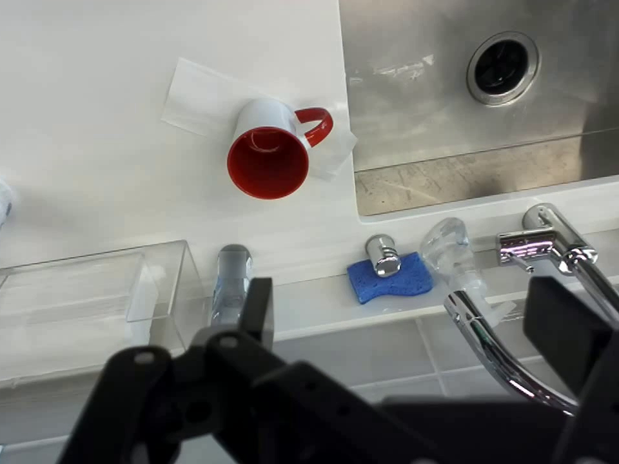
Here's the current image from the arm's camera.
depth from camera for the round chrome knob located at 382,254 0.687 metres.
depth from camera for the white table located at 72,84 0.547 metres.
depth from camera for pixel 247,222 0.679 metres.
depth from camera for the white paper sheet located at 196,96 0.569 metres.
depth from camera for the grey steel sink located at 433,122 0.828 metres.
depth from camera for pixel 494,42 0.763 metres.
